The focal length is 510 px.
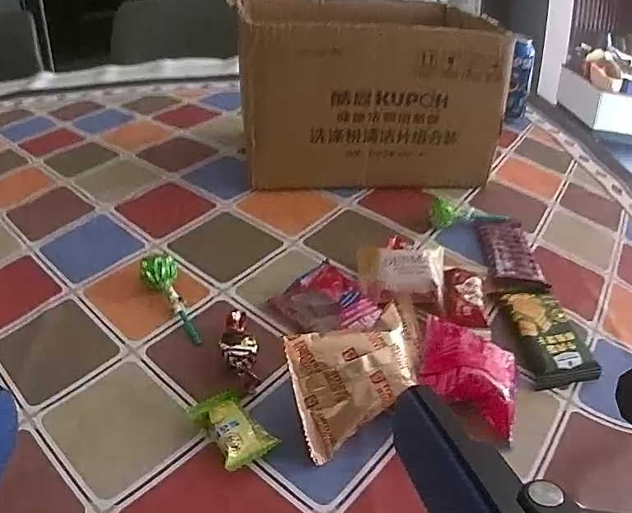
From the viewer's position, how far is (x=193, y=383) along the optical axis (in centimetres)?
27.3

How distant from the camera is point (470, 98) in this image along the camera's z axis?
16.06 inches

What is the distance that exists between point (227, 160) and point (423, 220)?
0.201 meters

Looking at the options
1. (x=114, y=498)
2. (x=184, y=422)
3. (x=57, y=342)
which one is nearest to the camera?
(x=114, y=498)

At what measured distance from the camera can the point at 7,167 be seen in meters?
0.473

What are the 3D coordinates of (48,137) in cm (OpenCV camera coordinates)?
(-31.7, -14.7, 53.6)

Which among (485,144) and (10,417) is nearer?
(10,417)

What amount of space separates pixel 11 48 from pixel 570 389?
104.1 centimetres

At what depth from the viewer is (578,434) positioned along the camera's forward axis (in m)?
0.256

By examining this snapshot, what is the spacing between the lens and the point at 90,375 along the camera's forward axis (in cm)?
26.9

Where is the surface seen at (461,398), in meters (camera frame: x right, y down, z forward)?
(0.080, 0.074, 0.256)

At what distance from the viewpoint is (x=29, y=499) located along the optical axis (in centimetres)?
19.8

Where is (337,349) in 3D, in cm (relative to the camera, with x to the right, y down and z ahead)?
(1.1, 4.5, 24.6)

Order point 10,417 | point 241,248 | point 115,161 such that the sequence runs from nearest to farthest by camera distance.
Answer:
point 10,417
point 241,248
point 115,161

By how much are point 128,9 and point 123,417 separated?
2.519 feet

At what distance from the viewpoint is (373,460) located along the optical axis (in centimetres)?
24.2

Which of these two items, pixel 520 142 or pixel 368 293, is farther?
pixel 520 142

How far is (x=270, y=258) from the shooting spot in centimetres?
36.9

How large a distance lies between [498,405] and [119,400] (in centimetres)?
20.5

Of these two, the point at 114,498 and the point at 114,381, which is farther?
the point at 114,381

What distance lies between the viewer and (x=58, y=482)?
21.0 cm

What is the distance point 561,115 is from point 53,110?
72.3 centimetres

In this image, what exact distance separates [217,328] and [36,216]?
0.219 meters
